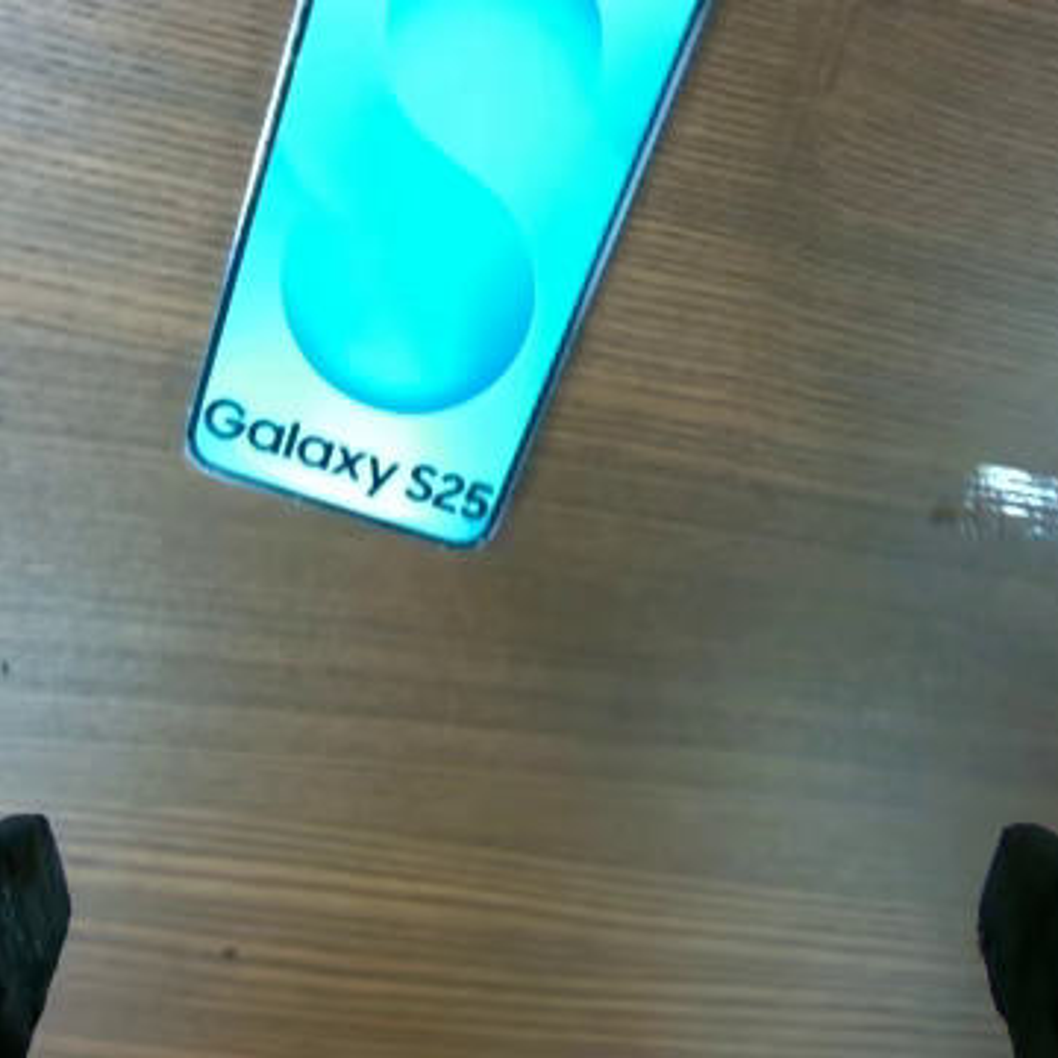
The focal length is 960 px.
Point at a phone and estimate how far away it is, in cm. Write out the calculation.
Location: (462, 121)
Edges: (254, 176), (597, 278)
Size in pixels = sqrt((597 - 254)^2 + (278 - 176)^2) = 358 px
Physical size: about 7.0 cm
Distance from the camera = focal length * physical size / size in pixels = 960 * 7.0 / 358 = 18.8 cm
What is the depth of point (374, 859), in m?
0.262
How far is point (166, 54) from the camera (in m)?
0.178
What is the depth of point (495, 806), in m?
0.259
